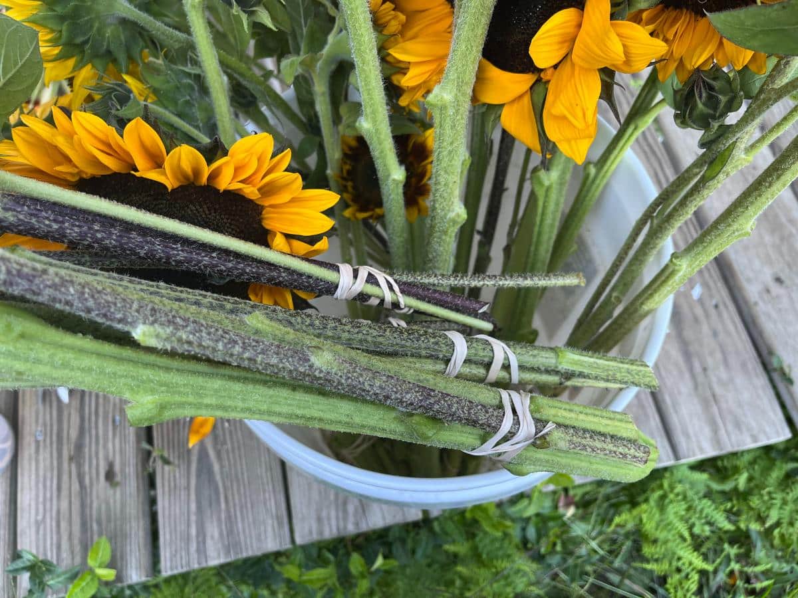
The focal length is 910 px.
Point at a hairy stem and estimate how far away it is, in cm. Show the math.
Pixel: (606, 167)
Opposite edges: (548, 266), (655, 70)
Apparent size = √((655 − 548)² + (266 − 70)²) = 223 px
Actual size ≈ 14.1 cm
Distance from the camera = focal length × actual size ÷ apparent size = 910 × 14.1 ÷ 223 = 57.5 cm
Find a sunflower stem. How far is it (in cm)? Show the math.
Pixel: (334, 155)
Opposite edges: (336, 24), (356, 315)
Apparent size = √((356 − 336)² + (315 − 24)²) = 292 px
Actual size ≈ 17.8 cm
Distance from the camera = focal length × actual size ÷ apparent size = 910 × 17.8 ÷ 292 = 55.5 cm
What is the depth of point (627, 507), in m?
0.824
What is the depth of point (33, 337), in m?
0.370
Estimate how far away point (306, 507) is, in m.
0.721
